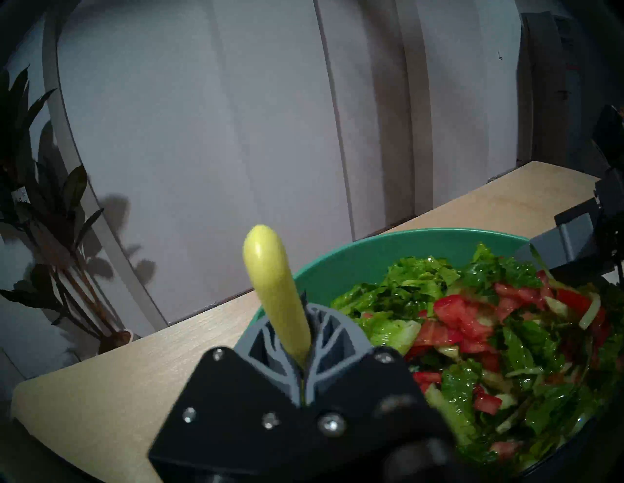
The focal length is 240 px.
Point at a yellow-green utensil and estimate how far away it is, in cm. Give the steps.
Position in the image: (276, 293)
Edges: (261, 303), (297, 291)
Apparent span = √((297 − 261)² + (303 − 291)²) = 38 px
Physical span ≈ 1.2 cm
Depth = focal length × physical span / apparent span = 240 × 1.2 / 38 = 7.6 cm
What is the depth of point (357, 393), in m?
0.061
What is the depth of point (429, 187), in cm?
179.2
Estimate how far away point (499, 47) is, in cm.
195.3
